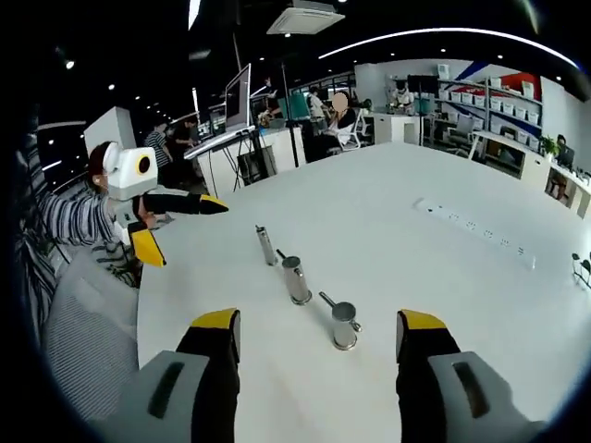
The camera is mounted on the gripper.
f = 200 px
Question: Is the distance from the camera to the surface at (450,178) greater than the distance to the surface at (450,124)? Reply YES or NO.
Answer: NO

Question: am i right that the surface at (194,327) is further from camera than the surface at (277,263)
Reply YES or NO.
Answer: NO

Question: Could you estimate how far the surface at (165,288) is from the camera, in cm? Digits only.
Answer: 28.4

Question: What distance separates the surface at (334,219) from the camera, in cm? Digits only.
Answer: 36.8

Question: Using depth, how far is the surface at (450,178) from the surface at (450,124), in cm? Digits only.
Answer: 486.0

